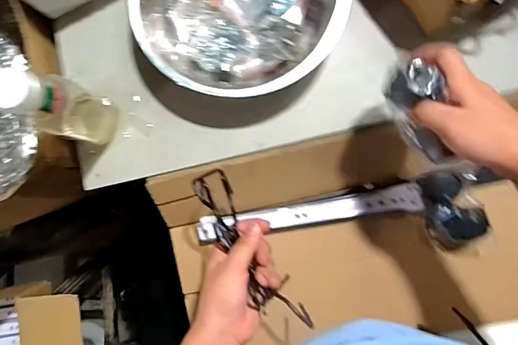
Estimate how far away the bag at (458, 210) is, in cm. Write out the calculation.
Edges: (429, 173), (466, 246)
True size ≈ 10.7 cm
Size in pixels = √((466 − 429)² + (246 − 173)²) = 82 px
Focal length ≈ 410 px
Depth = focal length × true size / size in pixels = 410 × 10.7 / 82 = 53.5 cm
